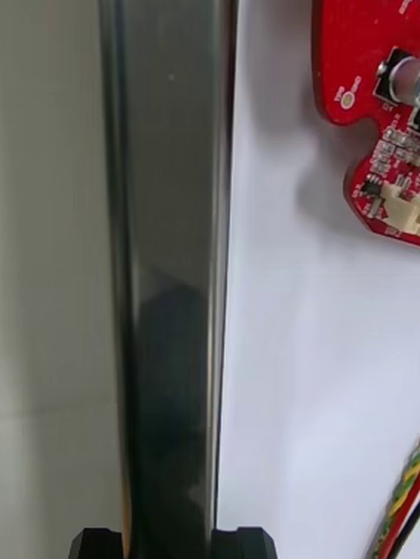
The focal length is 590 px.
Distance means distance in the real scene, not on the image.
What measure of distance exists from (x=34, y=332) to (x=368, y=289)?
0.076 m

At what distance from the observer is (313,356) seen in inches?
5.59

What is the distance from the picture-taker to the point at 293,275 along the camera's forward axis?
0.130 metres

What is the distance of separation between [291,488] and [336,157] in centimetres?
8.9

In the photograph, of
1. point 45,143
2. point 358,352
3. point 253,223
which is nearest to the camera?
point 45,143

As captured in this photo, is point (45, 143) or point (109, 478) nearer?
point (45, 143)

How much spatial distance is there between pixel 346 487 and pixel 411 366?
0.129 feet

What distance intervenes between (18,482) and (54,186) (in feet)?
0.221

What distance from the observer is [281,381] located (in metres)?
0.142

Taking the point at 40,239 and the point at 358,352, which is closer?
the point at 40,239

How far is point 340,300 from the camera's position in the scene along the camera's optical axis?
0.451 ft

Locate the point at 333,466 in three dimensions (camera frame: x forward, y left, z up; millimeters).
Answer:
(160, -33, -50)

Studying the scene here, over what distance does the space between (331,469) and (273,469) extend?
0.018 m

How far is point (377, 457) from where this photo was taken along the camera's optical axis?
164 millimetres

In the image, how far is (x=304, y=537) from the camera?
0.169 m

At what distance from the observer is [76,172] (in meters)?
0.103

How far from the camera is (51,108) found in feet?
0.320

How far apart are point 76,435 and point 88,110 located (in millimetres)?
69

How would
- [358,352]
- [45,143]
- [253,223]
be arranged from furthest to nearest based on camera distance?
[358,352]
[253,223]
[45,143]

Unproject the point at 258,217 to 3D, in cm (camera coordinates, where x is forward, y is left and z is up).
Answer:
(12.1, -1.0, 1.3)

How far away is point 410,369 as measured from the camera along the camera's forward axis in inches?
6.06

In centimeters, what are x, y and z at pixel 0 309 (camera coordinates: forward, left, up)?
(10.9, 4.0, -0.6)

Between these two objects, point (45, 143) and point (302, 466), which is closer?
point (45, 143)
